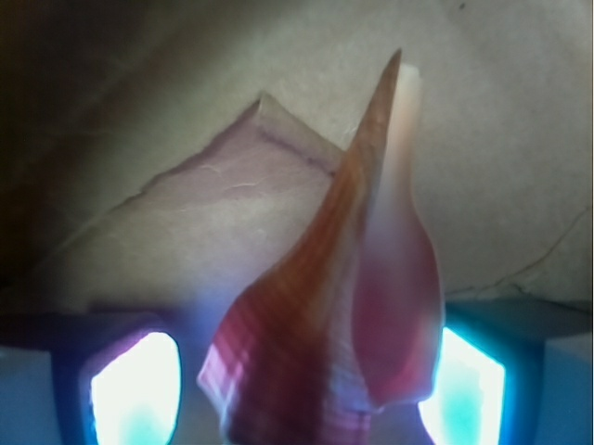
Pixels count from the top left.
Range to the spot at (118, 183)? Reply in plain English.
About 6.7 centimeters.

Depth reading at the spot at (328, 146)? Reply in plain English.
That's 6.4 centimeters.

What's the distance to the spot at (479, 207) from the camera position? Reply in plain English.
Roughly 6.3 centimeters from the viewpoint.

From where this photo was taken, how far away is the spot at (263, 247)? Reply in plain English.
The camera is 6.8 centimeters from the spot at (263, 247).

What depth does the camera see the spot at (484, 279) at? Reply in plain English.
6.4 centimeters or so.

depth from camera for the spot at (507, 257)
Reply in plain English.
6.3 centimeters or so.

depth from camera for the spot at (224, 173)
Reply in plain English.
Somewhere near 6.7 centimeters.

